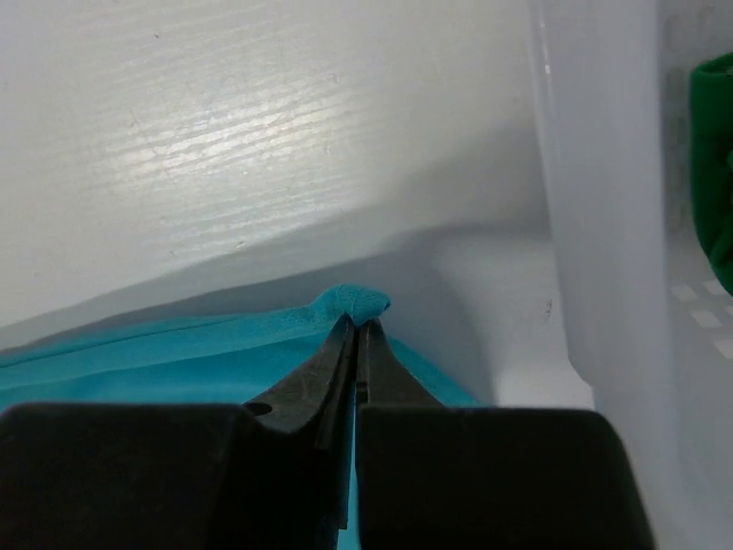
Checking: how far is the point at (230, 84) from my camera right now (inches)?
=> That's 6.6 in.
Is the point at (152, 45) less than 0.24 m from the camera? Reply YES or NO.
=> YES.
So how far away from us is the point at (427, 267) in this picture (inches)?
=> Roughly 7.4 in from the viewpoint.
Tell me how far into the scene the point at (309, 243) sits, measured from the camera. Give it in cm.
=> About 18.9 cm.
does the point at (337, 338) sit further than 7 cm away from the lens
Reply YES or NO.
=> YES.
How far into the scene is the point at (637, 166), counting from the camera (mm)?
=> It's roughly 160 mm from the lens.
